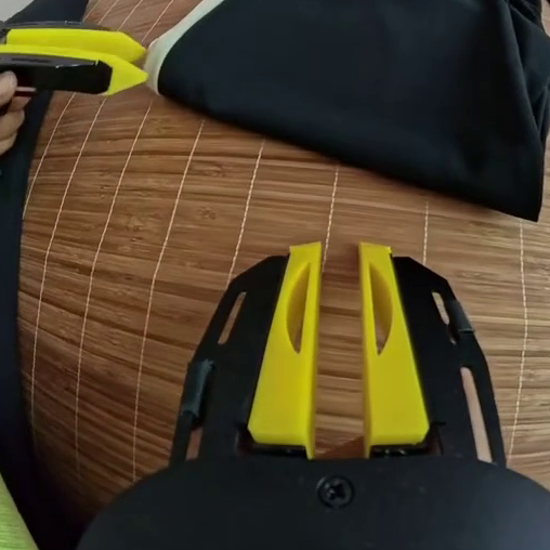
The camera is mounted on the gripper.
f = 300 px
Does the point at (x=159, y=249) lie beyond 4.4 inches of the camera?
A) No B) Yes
B
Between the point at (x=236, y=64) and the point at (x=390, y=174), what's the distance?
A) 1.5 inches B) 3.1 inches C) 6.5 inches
C
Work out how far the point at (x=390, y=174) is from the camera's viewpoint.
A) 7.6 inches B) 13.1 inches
A
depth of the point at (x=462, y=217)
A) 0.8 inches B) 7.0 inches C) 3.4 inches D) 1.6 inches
B
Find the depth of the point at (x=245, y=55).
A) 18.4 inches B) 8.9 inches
B
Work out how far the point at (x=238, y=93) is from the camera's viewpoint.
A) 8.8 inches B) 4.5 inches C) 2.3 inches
A
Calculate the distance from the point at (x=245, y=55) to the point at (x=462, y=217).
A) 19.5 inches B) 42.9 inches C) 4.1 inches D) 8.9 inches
D
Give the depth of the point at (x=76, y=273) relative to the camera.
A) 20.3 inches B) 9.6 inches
B
